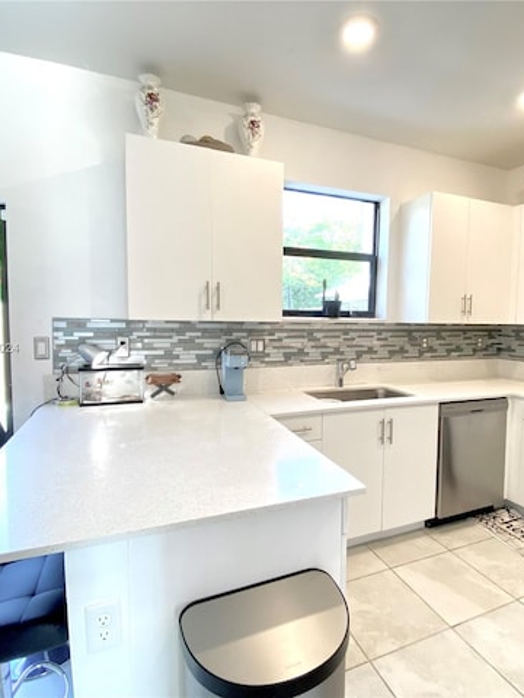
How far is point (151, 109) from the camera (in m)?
2.082
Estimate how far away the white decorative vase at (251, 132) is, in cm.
231.1
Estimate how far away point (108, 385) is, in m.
2.127
